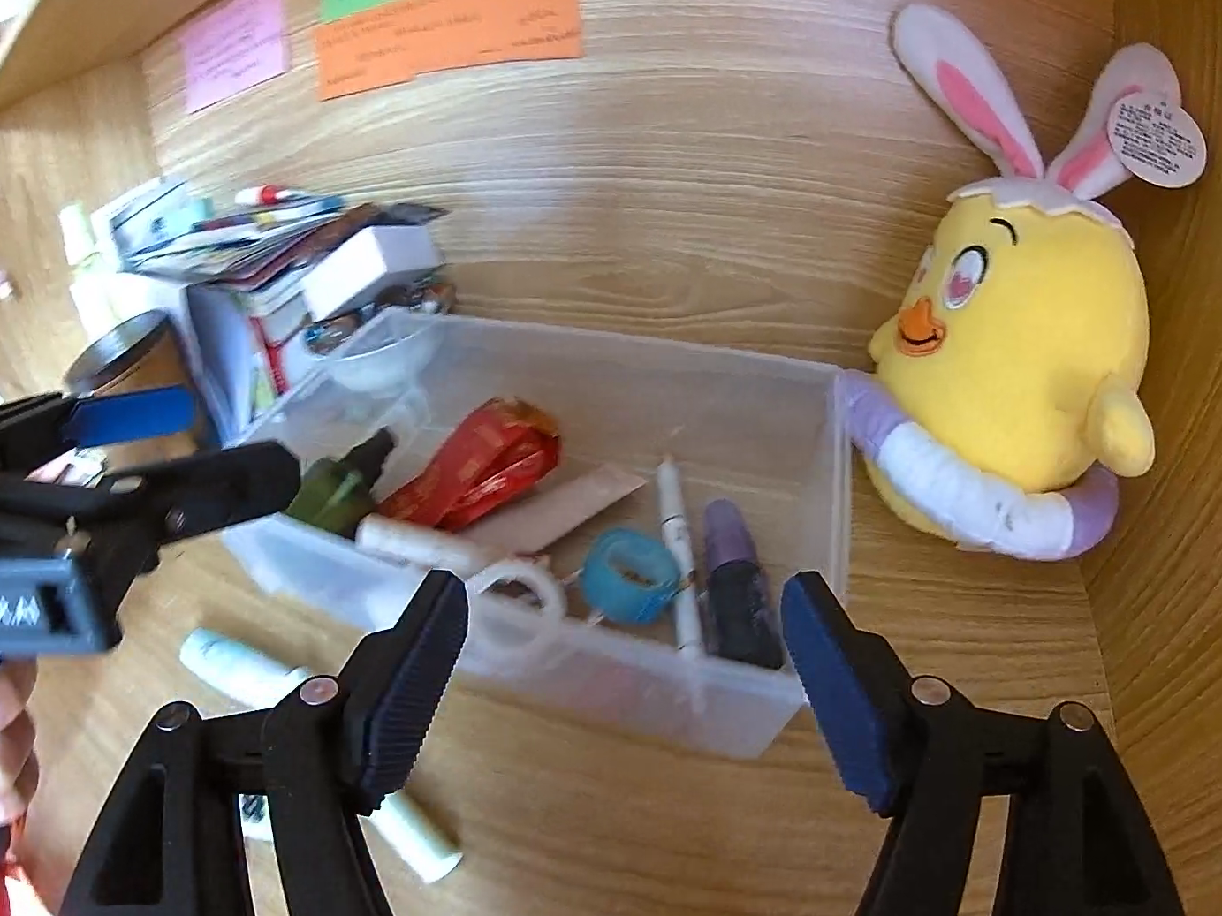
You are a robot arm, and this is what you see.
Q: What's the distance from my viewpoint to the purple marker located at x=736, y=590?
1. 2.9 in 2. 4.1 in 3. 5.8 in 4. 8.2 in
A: 4. 8.2 in
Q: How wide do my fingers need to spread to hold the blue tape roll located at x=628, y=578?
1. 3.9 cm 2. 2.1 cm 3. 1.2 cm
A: 1. 3.9 cm
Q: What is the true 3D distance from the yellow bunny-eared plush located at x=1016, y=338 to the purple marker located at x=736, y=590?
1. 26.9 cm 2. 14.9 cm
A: 2. 14.9 cm
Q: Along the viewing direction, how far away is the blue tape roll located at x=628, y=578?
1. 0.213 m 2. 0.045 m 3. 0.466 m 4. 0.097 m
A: 1. 0.213 m
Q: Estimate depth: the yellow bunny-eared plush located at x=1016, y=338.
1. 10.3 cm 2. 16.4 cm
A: 2. 16.4 cm
